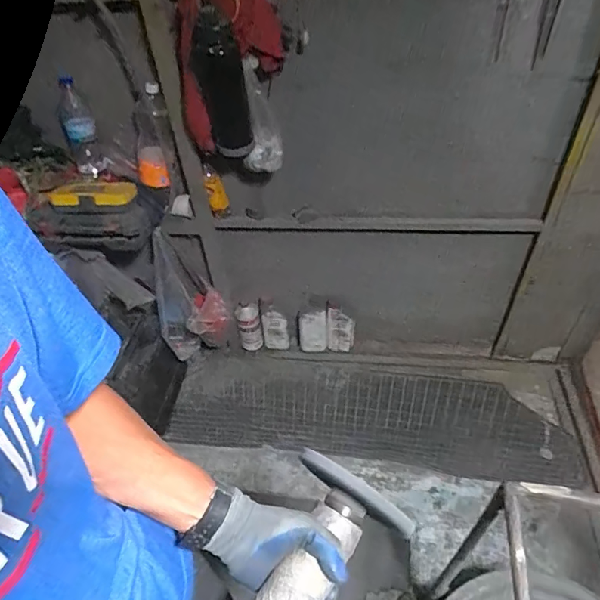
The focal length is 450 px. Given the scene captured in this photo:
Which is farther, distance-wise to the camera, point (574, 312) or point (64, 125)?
point (574, 312)

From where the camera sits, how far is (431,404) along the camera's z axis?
143.6 centimetres

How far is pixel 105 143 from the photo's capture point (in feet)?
3.729

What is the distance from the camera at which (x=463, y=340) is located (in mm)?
1545

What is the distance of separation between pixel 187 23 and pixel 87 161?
47.4 centimetres

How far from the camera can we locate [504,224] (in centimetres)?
123.1

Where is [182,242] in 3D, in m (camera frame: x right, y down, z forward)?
(-0.357, -0.173, 1.366)

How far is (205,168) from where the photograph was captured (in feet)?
3.788

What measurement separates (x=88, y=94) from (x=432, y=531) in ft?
4.623

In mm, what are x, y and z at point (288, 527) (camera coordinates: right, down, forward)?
(-12, 237, 469)

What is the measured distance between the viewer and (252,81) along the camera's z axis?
957 millimetres

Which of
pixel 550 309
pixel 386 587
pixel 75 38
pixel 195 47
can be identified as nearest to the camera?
pixel 195 47

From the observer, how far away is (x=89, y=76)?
3.460ft

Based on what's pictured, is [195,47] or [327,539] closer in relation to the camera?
[327,539]

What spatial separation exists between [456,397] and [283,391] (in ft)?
1.850

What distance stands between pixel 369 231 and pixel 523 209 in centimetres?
40.8

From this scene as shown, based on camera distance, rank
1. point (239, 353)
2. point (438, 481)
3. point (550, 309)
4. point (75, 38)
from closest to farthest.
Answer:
1. point (75, 38)
2. point (438, 481)
3. point (550, 309)
4. point (239, 353)

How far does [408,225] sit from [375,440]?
65.5cm

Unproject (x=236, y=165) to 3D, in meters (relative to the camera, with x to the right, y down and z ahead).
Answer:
(-0.167, -0.354, 1.188)

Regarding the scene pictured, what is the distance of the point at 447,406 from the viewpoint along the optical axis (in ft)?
4.682

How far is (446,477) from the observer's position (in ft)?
4.245

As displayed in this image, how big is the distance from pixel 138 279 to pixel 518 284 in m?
1.153

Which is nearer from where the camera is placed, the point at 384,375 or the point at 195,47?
the point at 195,47
